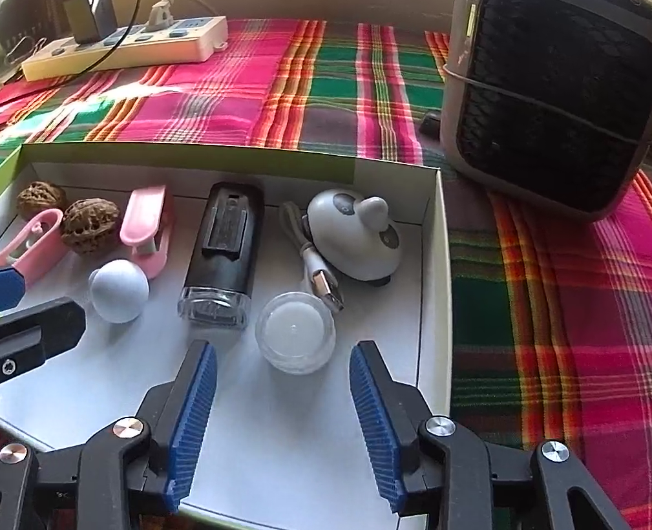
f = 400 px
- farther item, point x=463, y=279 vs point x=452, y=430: Point x=463, y=279.
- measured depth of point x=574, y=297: 0.168 m.
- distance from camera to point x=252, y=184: 0.180 m.
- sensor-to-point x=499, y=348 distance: 0.153 m.
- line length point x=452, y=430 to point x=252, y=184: 0.139 m.
